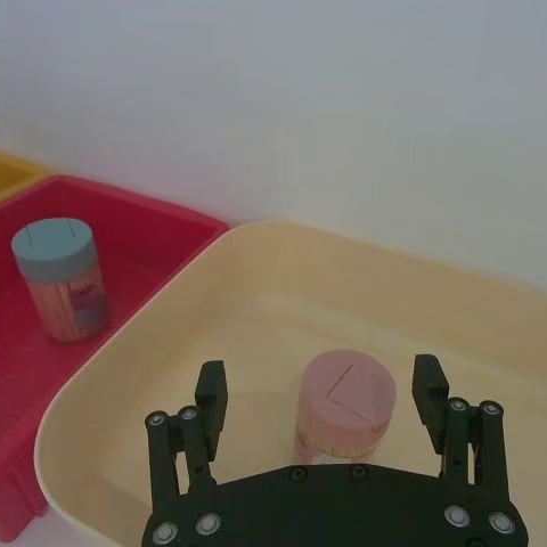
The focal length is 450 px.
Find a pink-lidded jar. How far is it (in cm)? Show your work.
Location: (348, 396)
Endpoints: (298, 403), (391, 413)
Apparent size = √((391 − 298)² + (413 − 403)²) = 94 px
Real size ≈ 4.5 cm
Distance from the camera = focal length × real size / apparent size = 450 × 4.5 / 94 = 21.5 cm
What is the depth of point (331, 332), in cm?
36.1
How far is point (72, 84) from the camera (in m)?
0.352
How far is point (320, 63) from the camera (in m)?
0.280
